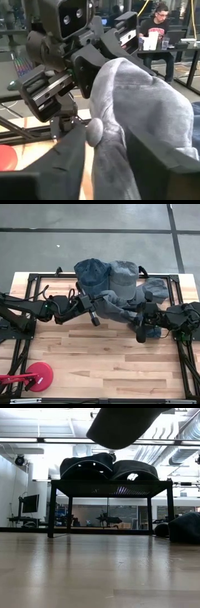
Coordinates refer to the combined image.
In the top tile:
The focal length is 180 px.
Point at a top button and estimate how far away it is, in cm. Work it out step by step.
Location: (94, 131)
Edge pixels: (95, 118), (95, 147)
Apparent size = 147 - 118 = 29 px
True size ≈ 1.8 cm
Depth = focal length × true size / apparent size = 180 × 1.8 / 29 = 11.2 cm
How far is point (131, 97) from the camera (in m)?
0.145
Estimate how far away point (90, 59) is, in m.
0.188
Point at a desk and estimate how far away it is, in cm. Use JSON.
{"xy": [182, 48], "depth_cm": 252.6}
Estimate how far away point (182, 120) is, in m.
0.139
